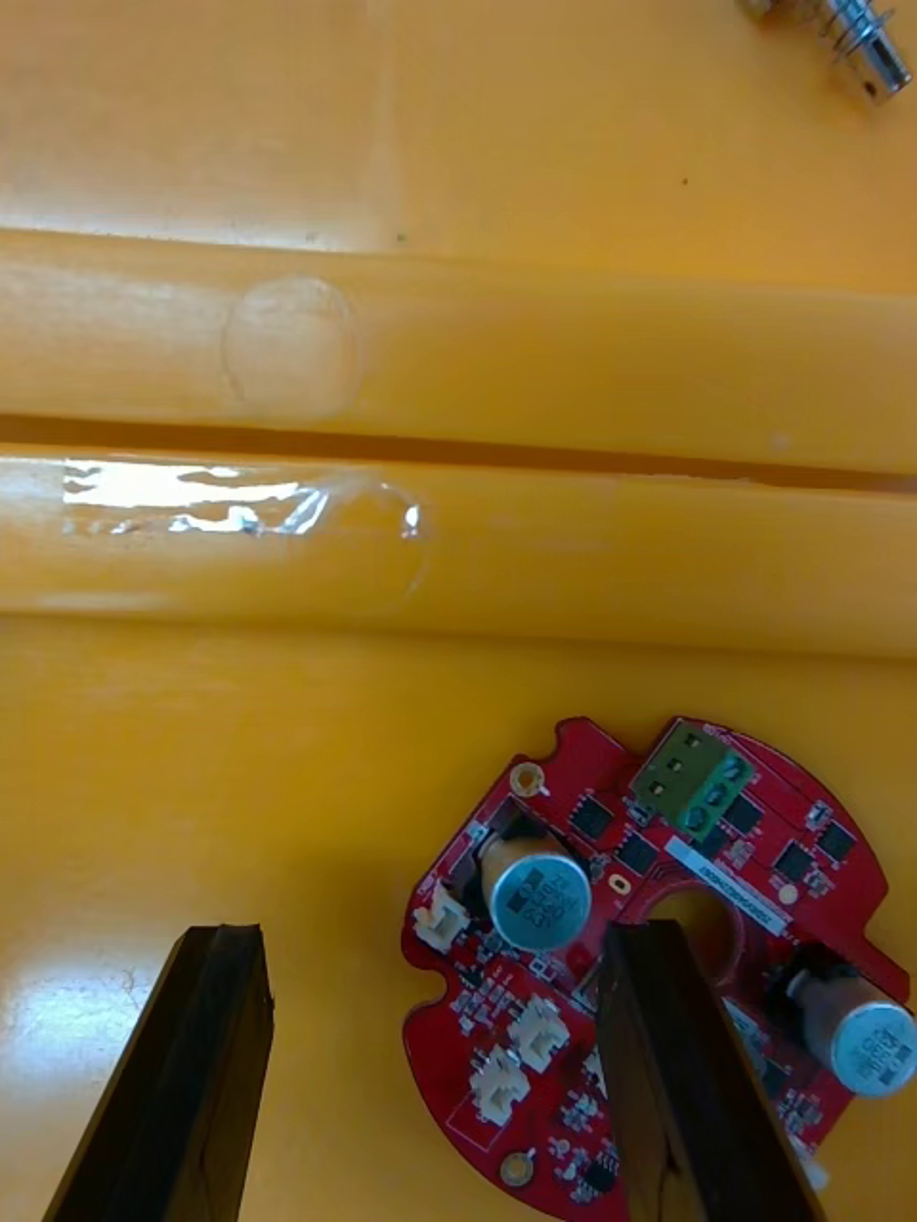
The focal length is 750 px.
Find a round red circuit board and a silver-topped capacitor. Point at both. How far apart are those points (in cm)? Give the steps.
Round red circuit board: at (784, 863), depth ≈ 13.4 cm
Silver-topped capacitor: at (868, 1041), depth ≈ 12.1 cm
Difference in the image plane ≈ 2.6 cm
Depth difference = 13.4 - 12.1 = 1.3 cm
Total distance = √(difference in the image plane² + depth difference²) = √(2.6² + 1.3²) = 2.9 cm
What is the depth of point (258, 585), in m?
0.066
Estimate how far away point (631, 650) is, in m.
0.133
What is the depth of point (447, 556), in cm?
6.6
